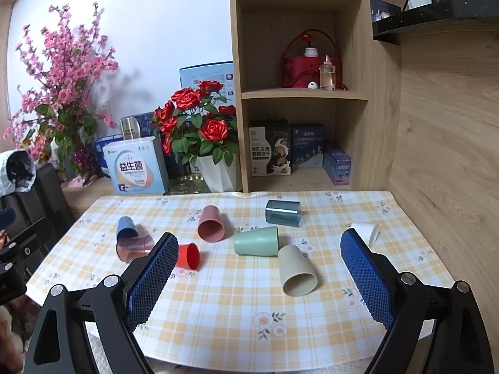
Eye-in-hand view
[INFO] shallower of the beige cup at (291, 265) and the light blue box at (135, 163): the beige cup
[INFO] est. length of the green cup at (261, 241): 4 inches
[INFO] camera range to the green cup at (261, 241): 19 inches
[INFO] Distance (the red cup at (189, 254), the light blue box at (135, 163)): 21 inches
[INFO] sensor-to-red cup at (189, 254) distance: 19 inches
